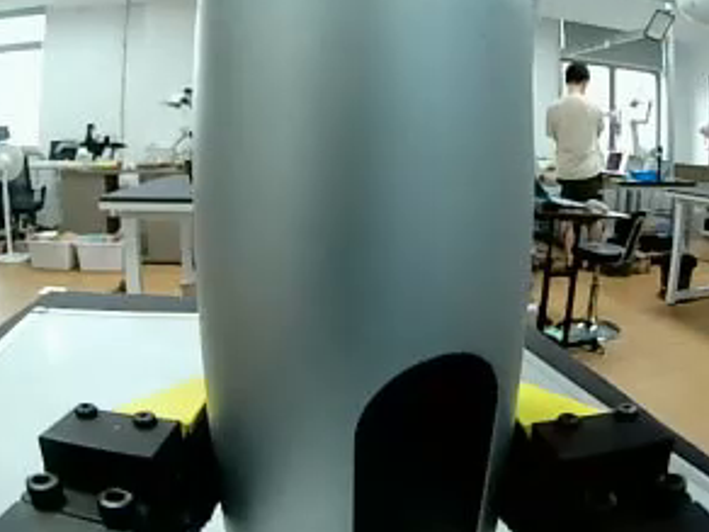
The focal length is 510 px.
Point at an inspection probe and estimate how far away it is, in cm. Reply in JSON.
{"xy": [360, 358], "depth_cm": 6.9}
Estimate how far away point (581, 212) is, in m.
2.14
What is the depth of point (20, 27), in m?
4.71
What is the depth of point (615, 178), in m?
3.69
